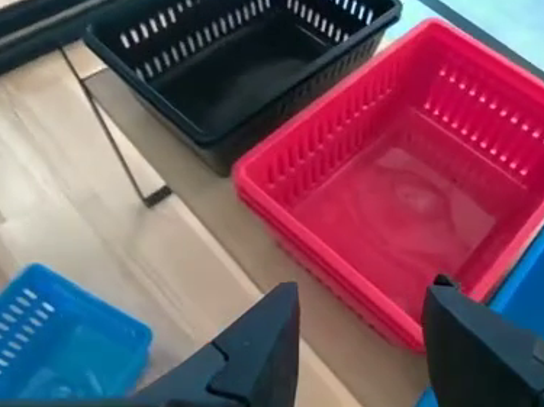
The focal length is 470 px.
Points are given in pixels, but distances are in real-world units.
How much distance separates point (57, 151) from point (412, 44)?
1.218ft

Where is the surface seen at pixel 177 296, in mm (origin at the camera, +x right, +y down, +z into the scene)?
(-79, 79, 404)

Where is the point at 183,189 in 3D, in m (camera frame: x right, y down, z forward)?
(-0.052, -0.008, 0.286)

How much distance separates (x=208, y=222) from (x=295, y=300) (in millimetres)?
188

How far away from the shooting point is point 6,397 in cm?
36.4

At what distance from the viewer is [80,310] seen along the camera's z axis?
378 mm

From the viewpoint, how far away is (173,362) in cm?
37.6

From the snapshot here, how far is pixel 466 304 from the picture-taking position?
87 millimetres

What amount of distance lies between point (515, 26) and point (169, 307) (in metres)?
1.94

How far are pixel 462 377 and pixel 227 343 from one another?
4.2cm

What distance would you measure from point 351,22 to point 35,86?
376 millimetres

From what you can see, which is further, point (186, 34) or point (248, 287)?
point (248, 287)

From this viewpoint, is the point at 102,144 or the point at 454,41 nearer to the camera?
the point at 454,41

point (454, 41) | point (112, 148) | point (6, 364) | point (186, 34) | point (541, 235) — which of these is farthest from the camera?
point (112, 148)

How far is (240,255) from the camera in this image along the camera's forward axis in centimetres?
26.3

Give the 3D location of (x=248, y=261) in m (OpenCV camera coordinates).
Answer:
(-0.012, 0.032, 0.261)

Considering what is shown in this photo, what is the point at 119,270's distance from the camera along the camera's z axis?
16.45 inches

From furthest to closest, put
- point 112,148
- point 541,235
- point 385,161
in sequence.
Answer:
point 112,148 → point 385,161 → point 541,235

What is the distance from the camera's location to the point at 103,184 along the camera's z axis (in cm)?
46.3

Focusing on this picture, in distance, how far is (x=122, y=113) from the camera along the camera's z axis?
317mm

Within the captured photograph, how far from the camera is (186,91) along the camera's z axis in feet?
1.03

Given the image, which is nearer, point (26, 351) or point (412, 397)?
point (412, 397)

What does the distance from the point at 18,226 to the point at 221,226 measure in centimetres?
26.1
